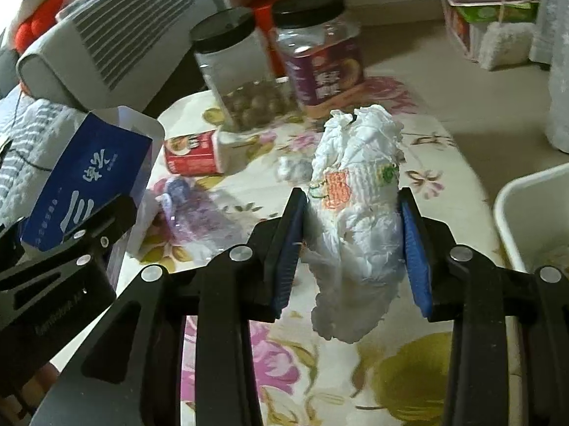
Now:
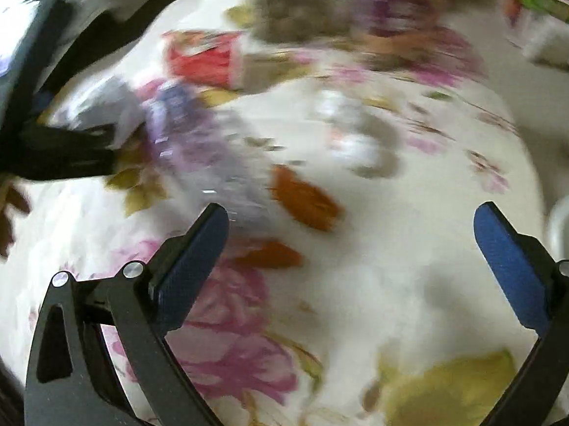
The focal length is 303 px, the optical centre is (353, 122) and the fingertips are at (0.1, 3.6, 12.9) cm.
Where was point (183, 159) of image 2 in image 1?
[193, 231]
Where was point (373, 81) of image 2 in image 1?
[317, 141]
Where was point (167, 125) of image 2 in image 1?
[177, 209]
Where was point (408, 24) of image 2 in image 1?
[329, 89]
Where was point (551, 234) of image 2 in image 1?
[496, 216]
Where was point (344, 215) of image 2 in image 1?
[313, 245]
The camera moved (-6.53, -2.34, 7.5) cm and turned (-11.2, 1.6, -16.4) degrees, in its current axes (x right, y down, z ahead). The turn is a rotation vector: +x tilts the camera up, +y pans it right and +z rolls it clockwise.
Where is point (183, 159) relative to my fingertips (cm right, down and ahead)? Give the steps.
Match in image 1: (193, 231)
Lens distortion: too large to triangulate
Depth ≈ 20.3 cm
Right of the camera ≈ -12.9 cm
Down from the camera ≈ 2.7 cm
Offset = (right, down, depth) - fingertips = (-12.9, 2.7, 20.3) - (0.1, 3.6, 12.9) = (-13.0, -0.9, 7.4) cm
Would the fingertips close on that exact spot? no
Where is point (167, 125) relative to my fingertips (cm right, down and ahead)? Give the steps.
Match in image 1: (177, 209)
Lens distortion: too large to triangulate
Depth ≈ 19.5 cm
Right of the camera ≈ -13.9 cm
Down from the camera ≈ 0.2 cm
Offset = (right, down, depth) - fingertips = (-13.9, 0.2, 19.5) - (0.1, 3.6, 12.9) = (-14.0, -3.4, 6.6) cm
Would the fingertips close on that exact spot? no
